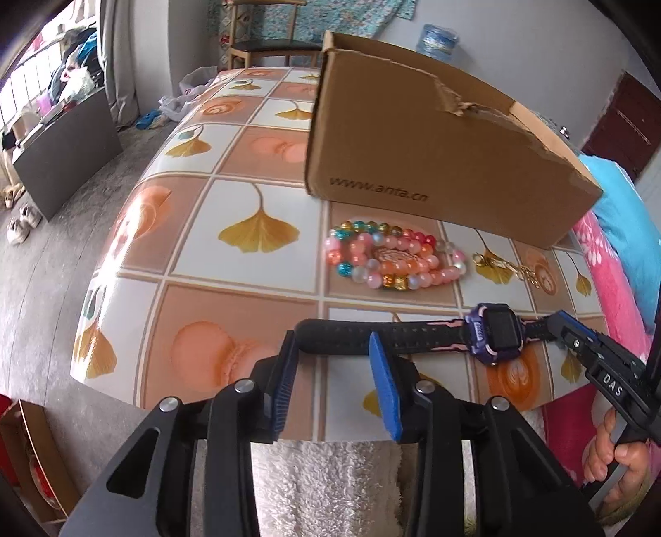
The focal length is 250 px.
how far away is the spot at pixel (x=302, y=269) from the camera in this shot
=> Estimated at 6.1 inches.
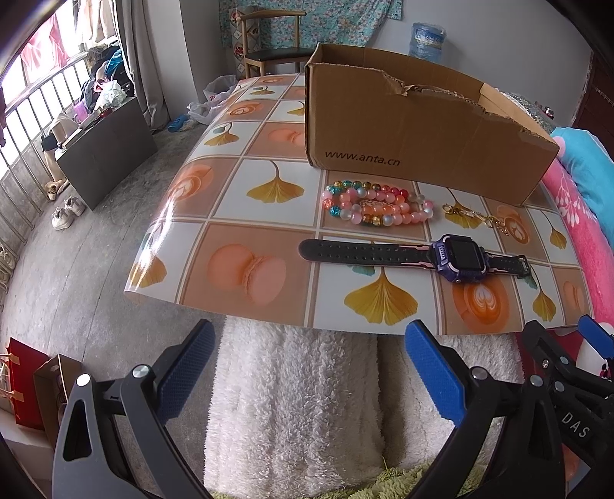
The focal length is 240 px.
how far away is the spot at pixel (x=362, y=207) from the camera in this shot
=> Estimated at 7.9 inches.
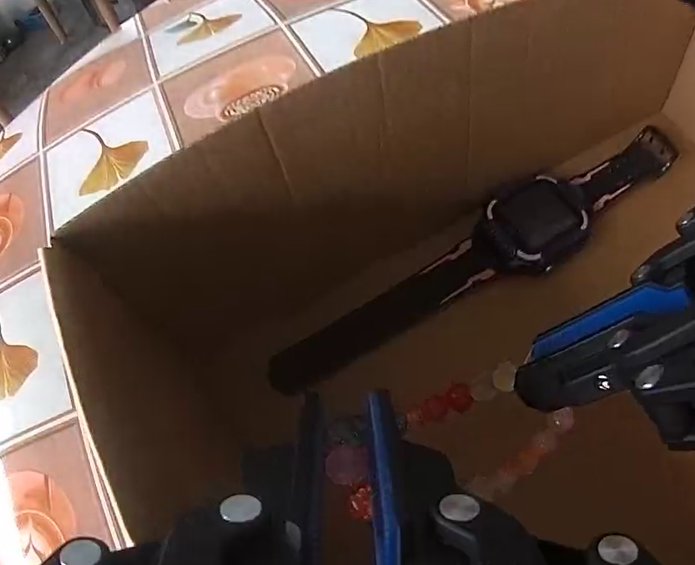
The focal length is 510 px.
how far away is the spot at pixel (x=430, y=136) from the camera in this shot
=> Estimated at 6.8 inches.
